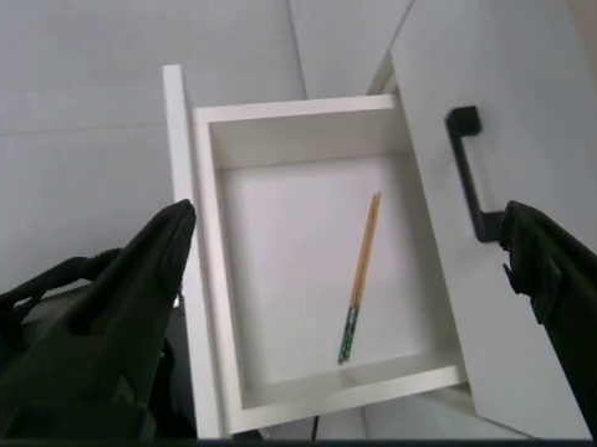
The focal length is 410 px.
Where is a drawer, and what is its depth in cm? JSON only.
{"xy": [282, 165], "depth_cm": 57.6}
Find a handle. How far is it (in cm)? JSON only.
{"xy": [463, 122], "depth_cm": 30.2}
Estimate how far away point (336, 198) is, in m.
0.576
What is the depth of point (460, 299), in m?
0.360
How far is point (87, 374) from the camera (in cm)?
6.6
